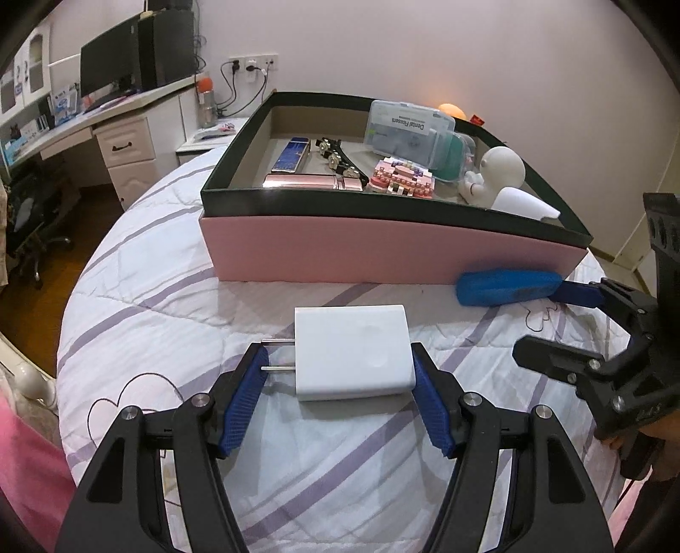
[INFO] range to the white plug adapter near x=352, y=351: 10.3 centimeters
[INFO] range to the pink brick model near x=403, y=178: 18.7 centimeters
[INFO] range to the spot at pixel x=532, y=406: 10.7 centimeters
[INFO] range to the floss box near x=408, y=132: 21.3 centimeters
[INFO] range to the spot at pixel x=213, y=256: 12.8 centimeters
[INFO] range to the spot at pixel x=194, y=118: 93.4 centimeters
